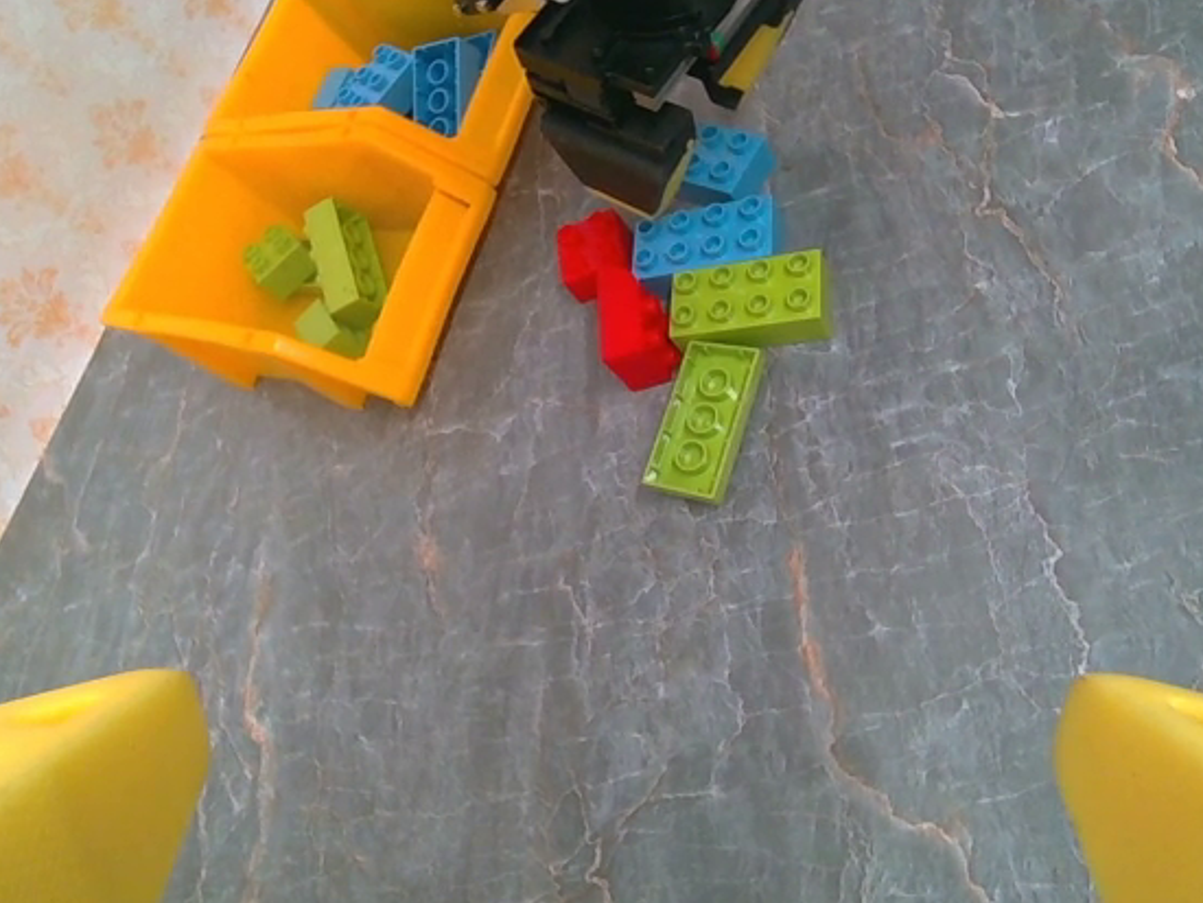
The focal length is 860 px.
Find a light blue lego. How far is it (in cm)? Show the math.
Location: (727, 232)
Edges: (634, 265), (779, 224)
Size in the image = √((779 - 634)² + (265 - 224)²) = 151 px
Physical size ≈ 6.6 cm
Depth = focal length · physical size / size in the image = 860 · 6.6 / 151 = 37.6 cm
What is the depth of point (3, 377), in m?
0.563
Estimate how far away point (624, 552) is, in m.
0.348
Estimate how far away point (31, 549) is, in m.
0.524
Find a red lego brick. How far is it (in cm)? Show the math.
Location: (639, 353)
Edges: (609, 267), (653, 386)
Size in the image = √((653 - 609)² + (386 - 267)²) = 127 px
Physical size ≈ 5.4 cm
Depth = focal length · physical size / size in the image = 860 · 5.4 / 127 = 36.6 cm
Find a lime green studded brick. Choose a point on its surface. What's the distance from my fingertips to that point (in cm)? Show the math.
Where the fingertips would meet: pixel (627, 711), depth ≈ 9.4 cm
Lime green studded brick: pixel (718, 381), depth ≈ 35.1 cm
Forward = object depth - fingertip depth = 35.1 - 9.4 = 25.7 cm
Right of the fingertips ≈ 4.0 cm
Down from the fingertips ≈ -4.0 cm
Distance = √(forward² + right² + down²) = √(25.7² + 4.0² + (-4.0)²) = 26.3 cm
